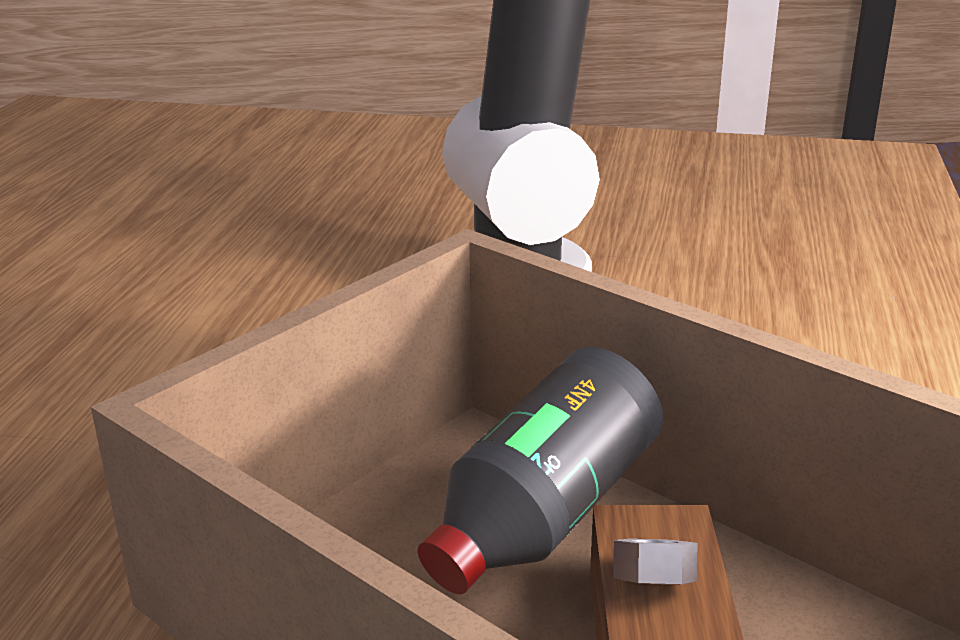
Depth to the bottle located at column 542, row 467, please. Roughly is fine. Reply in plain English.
In camera coordinates, the bottle located at column 542, row 467 has a depth of 52 centimetres.

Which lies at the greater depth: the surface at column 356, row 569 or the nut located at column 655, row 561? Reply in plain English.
Ranking the surface at column 356, row 569 and the nut located at column 655, row 561 by depth, the farther comes out as the nut located at column 655, row 561.

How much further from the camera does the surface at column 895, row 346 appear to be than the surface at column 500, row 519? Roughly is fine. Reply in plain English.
The extra depth of the surface at column 895, row 346 over the surface at column 500, row 519 is 28 centimetres.

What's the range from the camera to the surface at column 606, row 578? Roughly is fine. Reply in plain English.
The camera is separated from the surface at column 606, row 578 by 51 centimetres.

